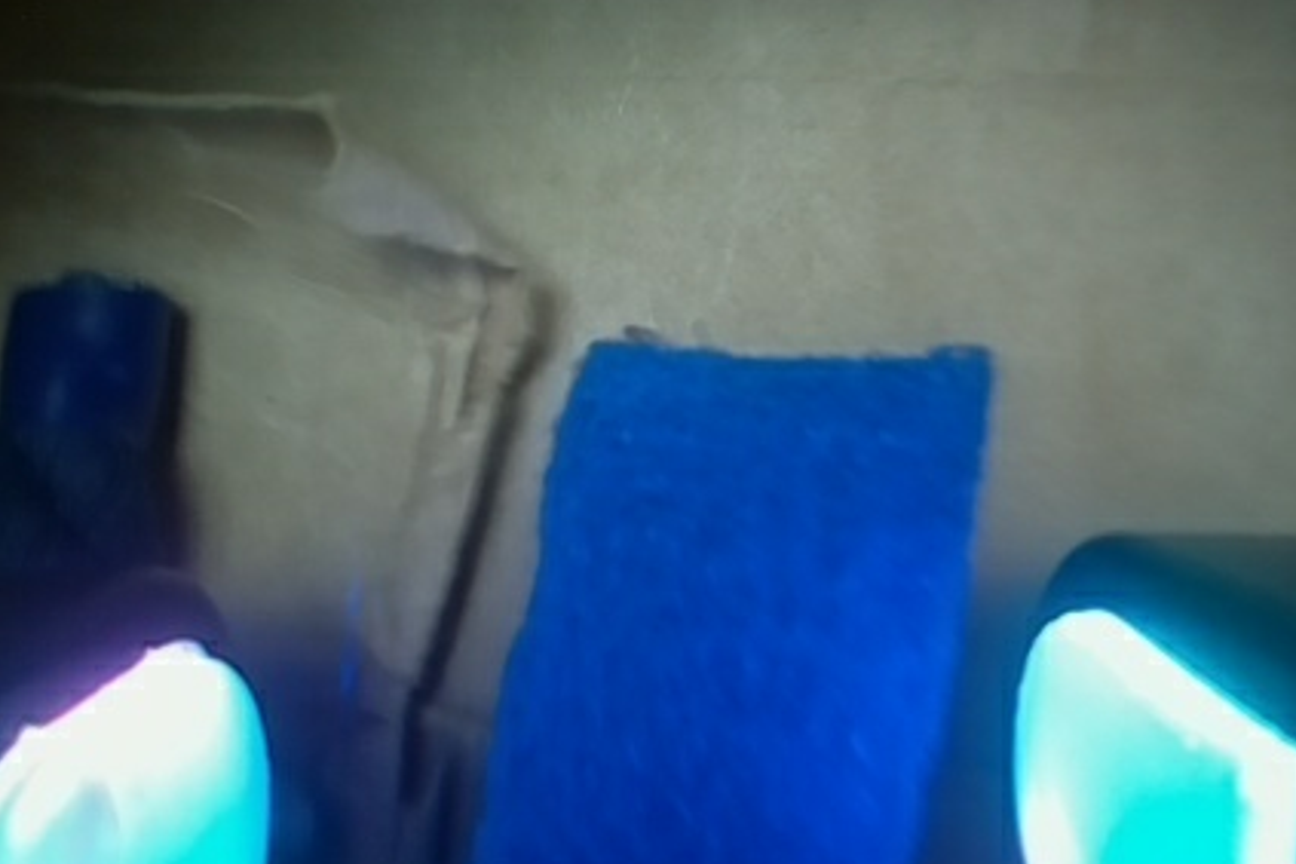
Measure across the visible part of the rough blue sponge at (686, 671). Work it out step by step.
Actual size ≈ 2.7 cm
Endpoints: (520, 641), (942, 719)
Apparent size = √((942 - 520)² + (719 - 641)²) = 429 px
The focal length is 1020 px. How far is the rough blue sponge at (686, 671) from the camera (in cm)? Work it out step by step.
Depth = focal length · actual size / apparent size = 1020 · 2.7 / 429 = 6.4 cm
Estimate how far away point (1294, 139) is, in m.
0.082
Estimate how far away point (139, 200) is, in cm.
9.0
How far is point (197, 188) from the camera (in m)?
0.089
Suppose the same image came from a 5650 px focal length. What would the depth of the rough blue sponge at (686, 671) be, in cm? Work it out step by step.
Depth = focal length · actual size / apparent size = 5650 · 2.7 / 429 = 35.6 cm
